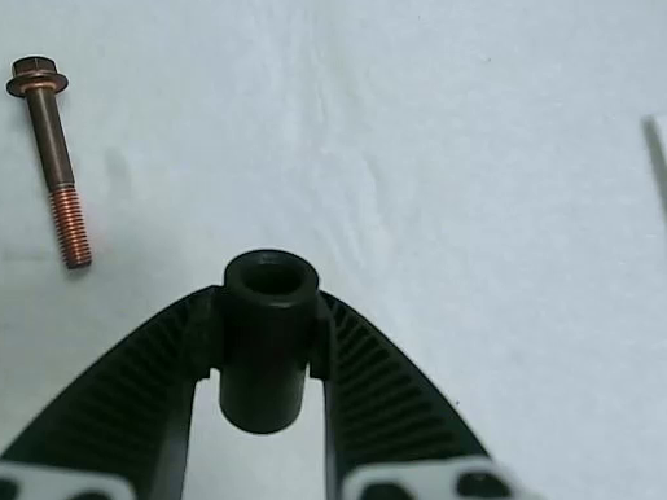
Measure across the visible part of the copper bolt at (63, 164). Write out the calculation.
True size ~ 6.1 cm
Edge pixels: (28, 58), (86, 232)
Size in pixels = sqrt((86 - 28)**2 + (232 - 58)**2) = 183 px
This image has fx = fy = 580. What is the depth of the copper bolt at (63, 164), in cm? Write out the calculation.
Distance = focal length * true size / size in pixels = 580 * 6.1 / 183 = 19.3 cm
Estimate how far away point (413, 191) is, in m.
0.198
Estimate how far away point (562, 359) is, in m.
0.191
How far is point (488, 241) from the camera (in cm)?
19.5
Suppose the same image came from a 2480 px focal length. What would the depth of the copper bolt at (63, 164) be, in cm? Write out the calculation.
Distance = focal length * true size / size in pixels = 2480 * 6.1 / 183 = 82.7 cm
